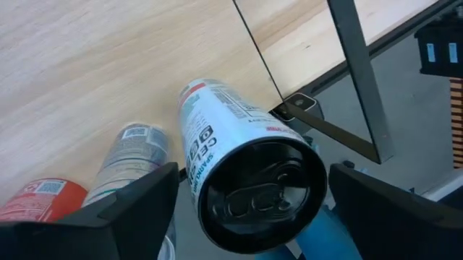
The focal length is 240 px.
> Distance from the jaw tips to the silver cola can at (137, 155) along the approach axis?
2.1 inches forward.
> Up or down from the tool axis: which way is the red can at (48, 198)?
It's down.
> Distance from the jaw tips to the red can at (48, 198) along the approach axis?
2.3 inches forward.
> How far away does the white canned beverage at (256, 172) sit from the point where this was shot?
The depth is 4.1 inches.
